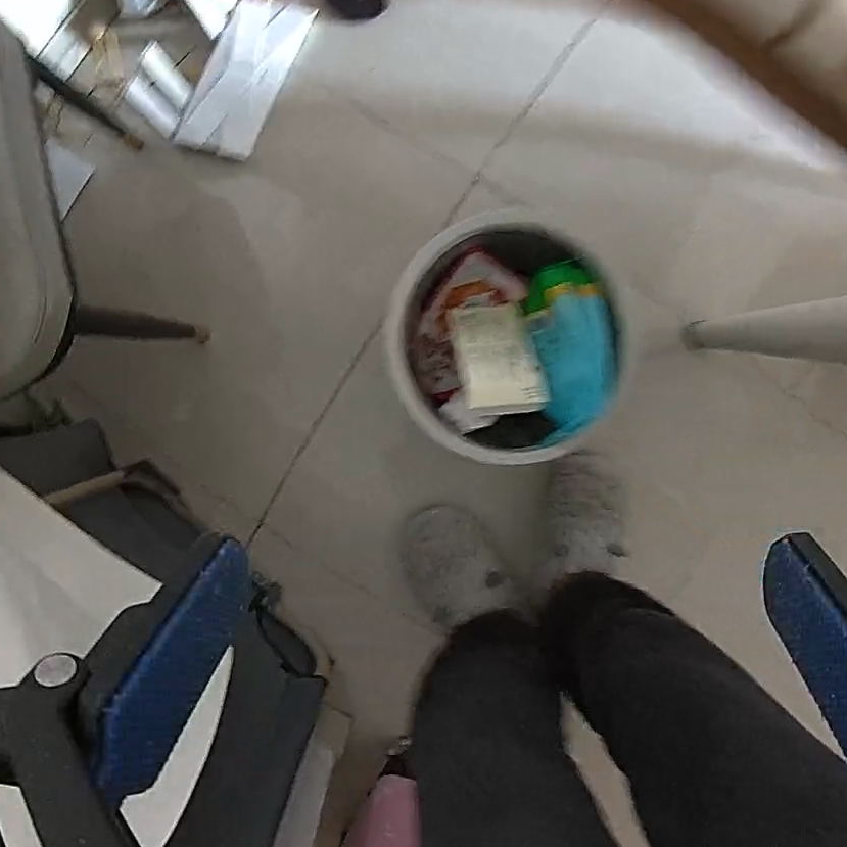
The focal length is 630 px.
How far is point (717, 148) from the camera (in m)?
0.921
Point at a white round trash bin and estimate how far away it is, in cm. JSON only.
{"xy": [511, 233], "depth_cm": 63.4}
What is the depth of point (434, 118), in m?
0.872
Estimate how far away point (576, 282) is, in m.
0.627
